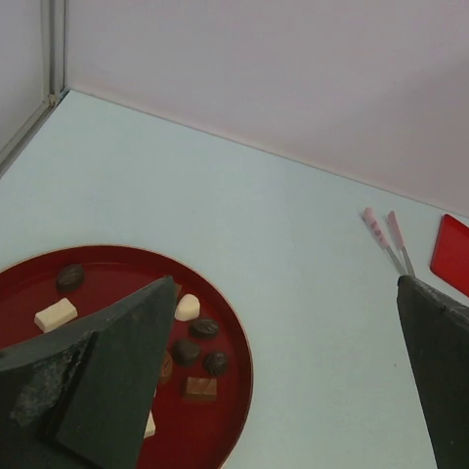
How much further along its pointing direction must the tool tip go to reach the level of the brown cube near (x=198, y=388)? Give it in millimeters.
51
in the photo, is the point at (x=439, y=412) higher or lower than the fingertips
lower
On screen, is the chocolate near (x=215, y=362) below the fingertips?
yes
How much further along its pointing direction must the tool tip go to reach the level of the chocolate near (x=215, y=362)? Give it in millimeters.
83
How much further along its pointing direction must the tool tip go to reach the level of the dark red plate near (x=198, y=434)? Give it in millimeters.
9
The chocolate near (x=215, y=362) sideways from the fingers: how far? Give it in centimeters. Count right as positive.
-8.1
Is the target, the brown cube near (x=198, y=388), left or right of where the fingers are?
left
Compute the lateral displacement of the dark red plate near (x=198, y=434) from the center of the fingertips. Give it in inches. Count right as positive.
-3.5
